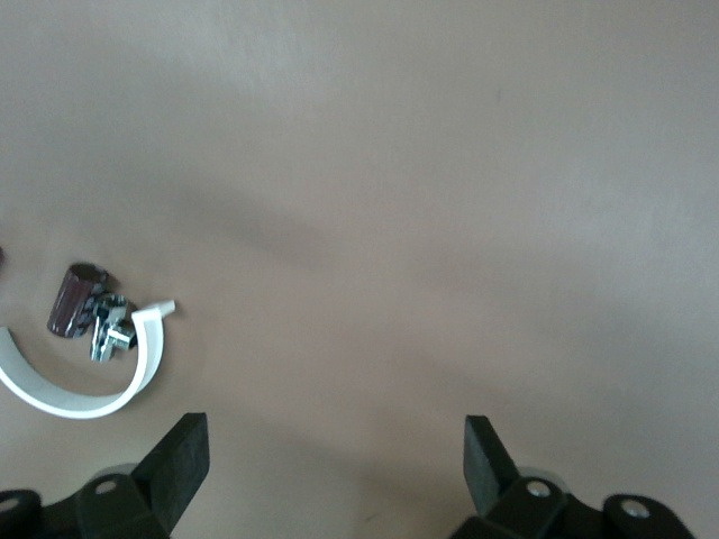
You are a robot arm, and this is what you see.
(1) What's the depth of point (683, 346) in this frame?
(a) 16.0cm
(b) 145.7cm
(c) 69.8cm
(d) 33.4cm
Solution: d
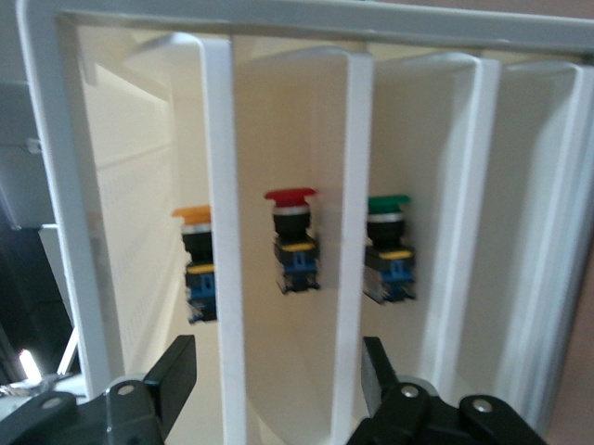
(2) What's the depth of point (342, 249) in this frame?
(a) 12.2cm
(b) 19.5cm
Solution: b
